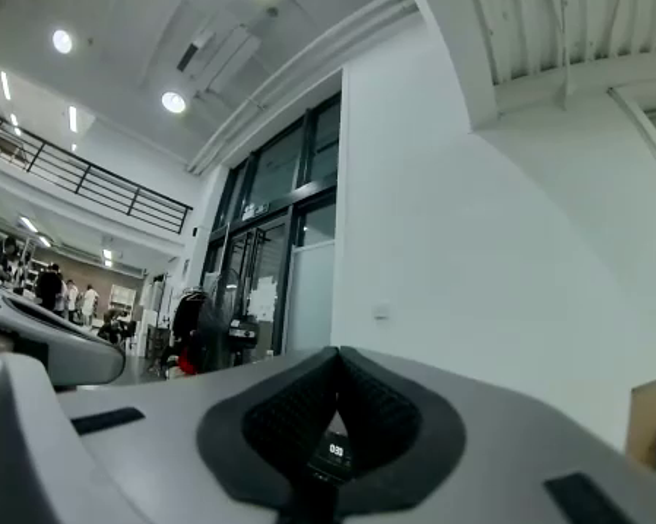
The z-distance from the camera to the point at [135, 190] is 4118 mm.
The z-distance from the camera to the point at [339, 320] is 1528 mm.
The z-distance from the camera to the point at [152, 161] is 4386 mm.
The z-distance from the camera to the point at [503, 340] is 887 mm.
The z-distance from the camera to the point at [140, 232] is 4151 mm.
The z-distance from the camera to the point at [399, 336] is 1240 mm.
